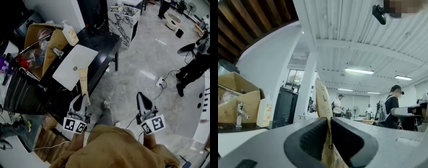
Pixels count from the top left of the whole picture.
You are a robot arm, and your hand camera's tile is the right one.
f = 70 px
Tell me how far into the scene the surface at (x=363, y=28) sits, measured from the camera.
=> I'd estimate 140 centimeters.
From where the camera sits, does the surface at (x=286, y=52) lie nearer than the surface at (x=332, y=48)? (yes/no)
=> yes
Distance, the surface at (x=332, y=48) to the surface at (x=308, y=60)?
=> About 92 centimeters apart.
Depth-wise, the surface at (x=316, y=60) or the surface at (x=370, y=28): which comes first?
=> Closer: the surface at (x=370, y=28)
